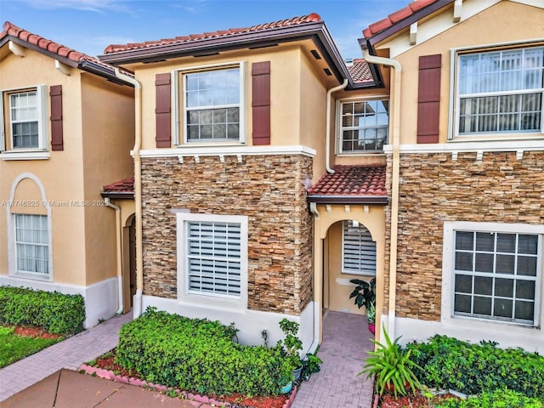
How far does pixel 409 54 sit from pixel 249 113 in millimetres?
3738

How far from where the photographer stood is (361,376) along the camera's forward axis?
7.91 meters

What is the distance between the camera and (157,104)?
9094mm

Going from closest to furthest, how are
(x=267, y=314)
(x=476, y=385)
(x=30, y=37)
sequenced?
(x=476, y=385) < (x=267, y=314) < (x=30, y=37)

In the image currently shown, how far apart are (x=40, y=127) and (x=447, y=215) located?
36.9 feet

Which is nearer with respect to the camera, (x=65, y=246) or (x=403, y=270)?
(x=403, y=270)

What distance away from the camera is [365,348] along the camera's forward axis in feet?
30.3

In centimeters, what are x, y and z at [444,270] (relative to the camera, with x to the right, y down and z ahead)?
(369, 143, 750)

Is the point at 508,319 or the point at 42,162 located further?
the point at 42,162

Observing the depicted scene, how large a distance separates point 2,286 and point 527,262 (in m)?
14.6

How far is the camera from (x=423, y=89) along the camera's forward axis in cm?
741

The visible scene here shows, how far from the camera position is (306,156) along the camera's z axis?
28.1 ft

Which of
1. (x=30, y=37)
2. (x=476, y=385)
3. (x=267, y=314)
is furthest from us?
(x=30, y=37)

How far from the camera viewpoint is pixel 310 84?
8.72 m

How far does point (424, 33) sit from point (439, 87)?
3.90ft

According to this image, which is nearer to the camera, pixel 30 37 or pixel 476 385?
pixel 476 385

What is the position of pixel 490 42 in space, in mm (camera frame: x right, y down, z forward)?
(4368, -3215, 6973)

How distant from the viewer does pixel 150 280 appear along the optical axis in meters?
9.60

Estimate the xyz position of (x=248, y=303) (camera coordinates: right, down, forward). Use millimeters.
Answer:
(-572, 2425, 8555)

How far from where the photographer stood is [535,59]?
6.92m

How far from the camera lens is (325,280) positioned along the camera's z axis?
456 inches

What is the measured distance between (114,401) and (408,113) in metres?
8.53

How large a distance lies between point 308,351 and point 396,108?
611cm
